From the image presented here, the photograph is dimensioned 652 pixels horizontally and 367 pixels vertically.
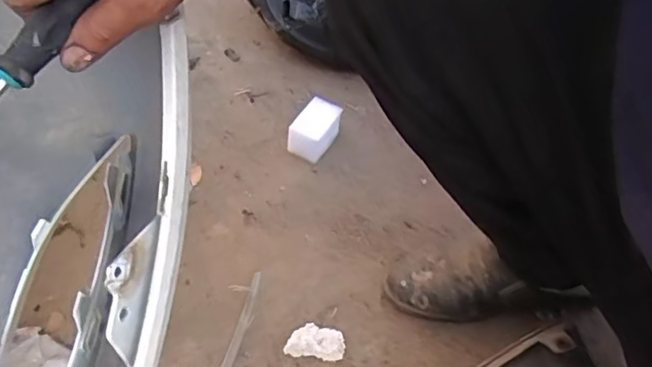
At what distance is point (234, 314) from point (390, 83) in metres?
0.377

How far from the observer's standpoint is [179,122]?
0.395m

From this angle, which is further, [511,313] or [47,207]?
[511,313]

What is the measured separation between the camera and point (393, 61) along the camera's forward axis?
1.305 feet

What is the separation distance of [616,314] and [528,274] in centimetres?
20.9

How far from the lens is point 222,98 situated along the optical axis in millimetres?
882

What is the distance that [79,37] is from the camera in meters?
0.336

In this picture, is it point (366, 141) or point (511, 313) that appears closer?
point (511, 313)

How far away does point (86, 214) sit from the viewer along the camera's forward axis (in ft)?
2.358

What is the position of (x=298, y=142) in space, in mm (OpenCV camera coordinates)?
(-39, -60, 796)

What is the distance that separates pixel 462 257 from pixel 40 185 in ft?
1.536

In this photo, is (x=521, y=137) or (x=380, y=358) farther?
(x=380, y=358)

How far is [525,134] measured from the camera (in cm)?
35.9

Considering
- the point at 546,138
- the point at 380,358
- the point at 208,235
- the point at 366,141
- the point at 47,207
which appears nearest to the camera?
the point at 546,138

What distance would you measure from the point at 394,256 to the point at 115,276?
421mm

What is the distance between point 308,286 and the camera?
68.1cm

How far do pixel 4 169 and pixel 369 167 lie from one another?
0.467 m

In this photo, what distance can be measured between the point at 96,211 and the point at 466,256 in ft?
1.567

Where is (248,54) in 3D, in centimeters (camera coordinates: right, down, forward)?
(-13.3, -22.0, 94.5)

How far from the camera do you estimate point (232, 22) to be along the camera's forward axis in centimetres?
100.4

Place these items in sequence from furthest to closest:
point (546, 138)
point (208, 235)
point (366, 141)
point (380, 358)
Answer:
1. point (366, 141)
2. point (208, 235)
3. point (380, 358)
4. point (546, 138)

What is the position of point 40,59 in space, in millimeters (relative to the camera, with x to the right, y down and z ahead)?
(-171, -74, 331)

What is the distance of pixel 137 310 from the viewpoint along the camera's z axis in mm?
387
